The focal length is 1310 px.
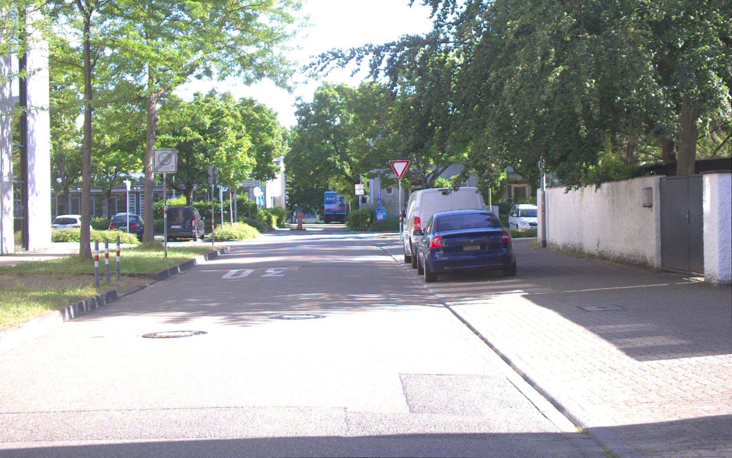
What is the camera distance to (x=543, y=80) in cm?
2068

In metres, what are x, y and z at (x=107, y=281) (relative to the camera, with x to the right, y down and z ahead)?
(-4.86, 1.07, 24.77)

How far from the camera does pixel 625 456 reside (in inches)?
320

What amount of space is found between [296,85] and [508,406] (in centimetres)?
3587

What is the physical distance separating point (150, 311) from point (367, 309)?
3.44 m

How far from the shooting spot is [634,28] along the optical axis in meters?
21.4

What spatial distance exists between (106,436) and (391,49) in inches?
607

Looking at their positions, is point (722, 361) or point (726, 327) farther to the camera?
point (726, 327)

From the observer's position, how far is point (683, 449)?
27.0 ft

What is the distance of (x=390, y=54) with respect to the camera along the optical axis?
23383 millimetres

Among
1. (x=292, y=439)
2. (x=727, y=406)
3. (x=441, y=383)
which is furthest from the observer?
(x=441, y=383)

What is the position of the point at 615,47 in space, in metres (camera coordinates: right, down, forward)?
(4.32, -3.01, 22.39)

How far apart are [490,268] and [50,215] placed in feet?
81.3

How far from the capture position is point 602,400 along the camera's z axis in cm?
1032

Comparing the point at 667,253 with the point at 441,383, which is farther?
the point at 667,253

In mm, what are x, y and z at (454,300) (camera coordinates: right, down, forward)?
(1469, 1228, 21165)

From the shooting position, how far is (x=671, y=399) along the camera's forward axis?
1024cm

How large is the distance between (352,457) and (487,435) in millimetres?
1251

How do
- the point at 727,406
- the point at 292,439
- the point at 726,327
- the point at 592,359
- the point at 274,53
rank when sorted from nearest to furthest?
the point at 292,439 → the point at 727,406 → the point at 592,359 → the point at 726,327 → the point at 274,53

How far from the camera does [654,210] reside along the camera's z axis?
26041mm

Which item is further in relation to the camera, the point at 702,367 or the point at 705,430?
the point at 702,367

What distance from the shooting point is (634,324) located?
52.4 feet

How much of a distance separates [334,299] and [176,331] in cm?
564
